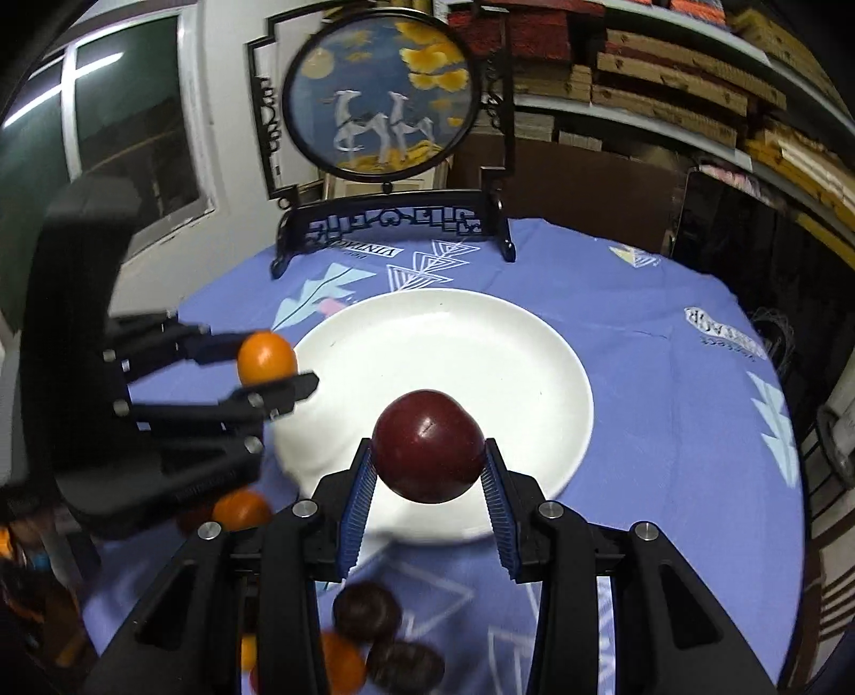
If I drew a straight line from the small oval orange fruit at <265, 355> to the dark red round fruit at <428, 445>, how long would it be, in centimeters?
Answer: 10.6 cm
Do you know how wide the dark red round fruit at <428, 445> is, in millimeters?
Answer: 38 mm
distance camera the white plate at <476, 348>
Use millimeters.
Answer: 314 mm
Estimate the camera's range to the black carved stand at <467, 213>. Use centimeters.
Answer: 50.0 cm
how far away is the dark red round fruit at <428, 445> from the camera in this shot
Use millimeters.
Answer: 97 mm
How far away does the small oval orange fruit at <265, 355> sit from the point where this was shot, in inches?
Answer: 6.1 in
